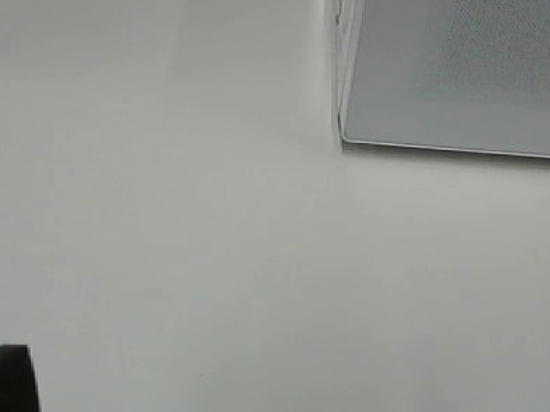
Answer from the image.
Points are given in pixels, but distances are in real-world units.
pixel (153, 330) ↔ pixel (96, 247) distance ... 7.5cm
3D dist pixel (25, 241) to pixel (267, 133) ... 18.5cm
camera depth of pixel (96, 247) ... 44.5cm
